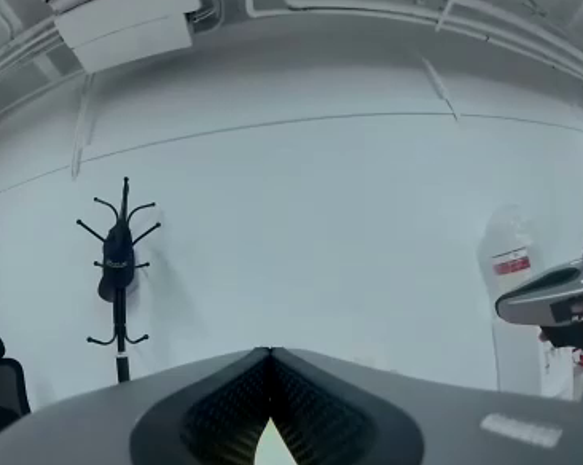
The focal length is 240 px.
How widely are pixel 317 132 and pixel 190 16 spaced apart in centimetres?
114.0

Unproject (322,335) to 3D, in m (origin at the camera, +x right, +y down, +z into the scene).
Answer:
(0.139, 0.443, 0.993)

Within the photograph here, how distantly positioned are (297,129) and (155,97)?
40.62 inches

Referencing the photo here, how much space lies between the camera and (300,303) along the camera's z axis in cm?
103.1

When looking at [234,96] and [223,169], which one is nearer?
[223,169]

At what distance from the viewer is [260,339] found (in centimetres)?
97.3

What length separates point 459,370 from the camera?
0.96 metres

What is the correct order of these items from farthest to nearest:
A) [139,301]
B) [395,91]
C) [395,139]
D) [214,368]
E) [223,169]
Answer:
[395,91]
[395,139]
[223,169]
[139,301]
[214,368]

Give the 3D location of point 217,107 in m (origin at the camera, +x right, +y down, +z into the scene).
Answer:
(-0.449, -0.786, 1.357)

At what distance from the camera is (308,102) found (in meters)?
1.39

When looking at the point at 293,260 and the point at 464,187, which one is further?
the point at 464,187

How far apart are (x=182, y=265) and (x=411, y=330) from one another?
1.11 m

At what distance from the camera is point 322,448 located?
7.0cm

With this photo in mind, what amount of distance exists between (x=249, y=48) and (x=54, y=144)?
1.66 meters

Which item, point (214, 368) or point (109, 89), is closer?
point (214, 368)

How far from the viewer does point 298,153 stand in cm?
126.5

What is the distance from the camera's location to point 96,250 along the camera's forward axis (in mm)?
1043

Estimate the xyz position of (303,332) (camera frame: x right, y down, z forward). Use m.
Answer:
(0.056, 0.429, 0.994)

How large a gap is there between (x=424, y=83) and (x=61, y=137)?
2.73 m

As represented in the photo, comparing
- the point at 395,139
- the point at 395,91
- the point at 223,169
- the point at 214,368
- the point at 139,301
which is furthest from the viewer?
the point at 395,91

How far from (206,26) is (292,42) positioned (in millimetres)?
671

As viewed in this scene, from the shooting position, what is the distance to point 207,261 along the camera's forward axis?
1064 millimetres

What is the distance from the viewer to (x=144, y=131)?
50.69 inches
